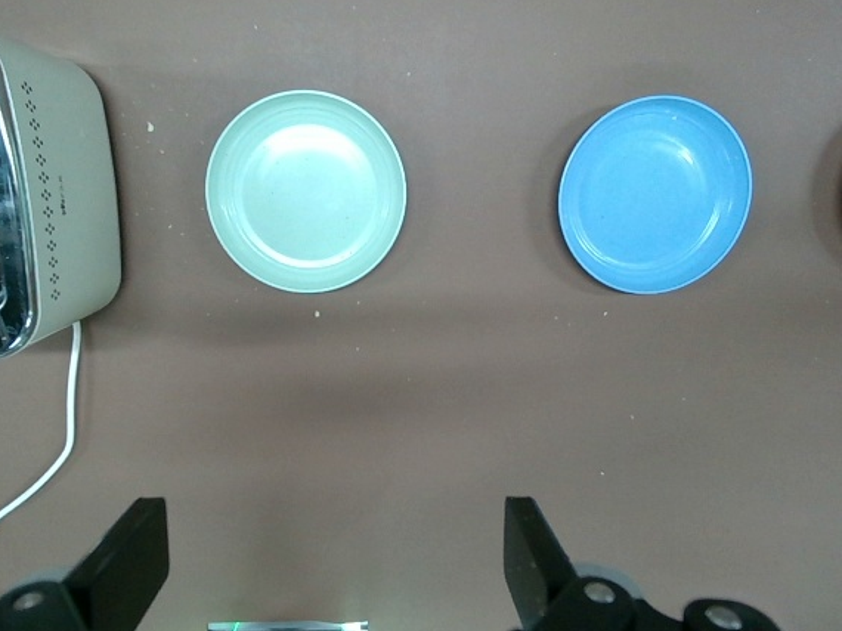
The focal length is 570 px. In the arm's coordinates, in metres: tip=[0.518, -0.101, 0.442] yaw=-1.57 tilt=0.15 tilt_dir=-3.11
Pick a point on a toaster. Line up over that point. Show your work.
Toaster: pixel (22, 110)
Where the gripper would land: (361, 255)
Offset right in the picture: about -0.245 m
Offset up in the picture: about 0.136 m
Picture right, in the arm's axes = (cos(yaw), sin(yaw)) = (cos(-1.57), sin(-1.57)) = (0.001, -1.000)
Picture up, in the arm's axes = (-sin(yaw), cos(yaw)) = (1.000, 0.001)
Move = offset right * picture right + offset up * picture up = -0.245 * (0.001, -1.000) + 0.136 * (1.000, 0.001) = (0.136, 0.245) m
Goal = tip + move = (0.518, -0.101) + (0.136, 0.245) = (0.654, 0.144) m
Length of the move = sqrt(0.136^2 + 0.245^2) = 0.280 m
Lined up to begin with (within 0.02 m)? 0.280 >= 0.02, so no
